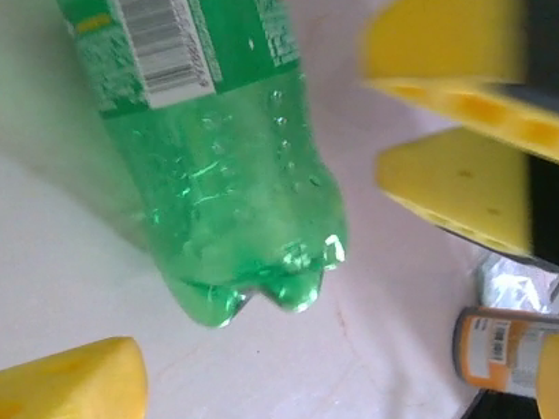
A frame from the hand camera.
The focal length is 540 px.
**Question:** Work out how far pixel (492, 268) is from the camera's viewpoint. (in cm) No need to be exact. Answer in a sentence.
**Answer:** Pixel (492, 268) sits about 40 cm away.

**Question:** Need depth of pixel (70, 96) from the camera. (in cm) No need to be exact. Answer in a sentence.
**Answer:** It's 16 cm away.

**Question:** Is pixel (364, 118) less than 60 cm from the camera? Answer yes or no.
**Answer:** Yes.

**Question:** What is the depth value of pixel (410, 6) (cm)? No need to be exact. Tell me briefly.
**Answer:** Roughly 10 cm from the viewpoint.

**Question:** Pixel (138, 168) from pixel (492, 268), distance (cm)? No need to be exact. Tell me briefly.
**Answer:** Straight line: 33 cm.

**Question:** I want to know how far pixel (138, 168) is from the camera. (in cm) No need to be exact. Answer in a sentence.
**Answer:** Its depth is about 15 cm.

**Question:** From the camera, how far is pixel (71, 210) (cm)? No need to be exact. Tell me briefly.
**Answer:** Approximately 17 cm.

